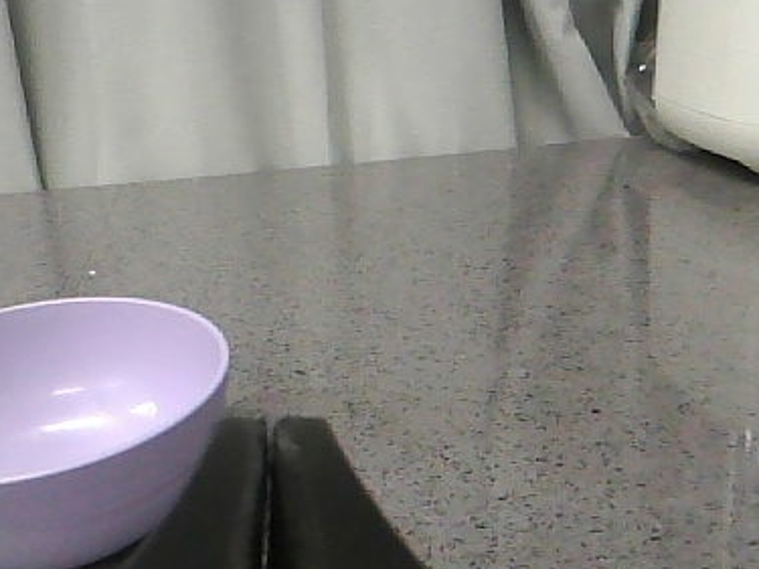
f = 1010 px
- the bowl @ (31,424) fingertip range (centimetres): 28.5
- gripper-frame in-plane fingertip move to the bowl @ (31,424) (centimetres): 8.9 to the left, 13.2 down
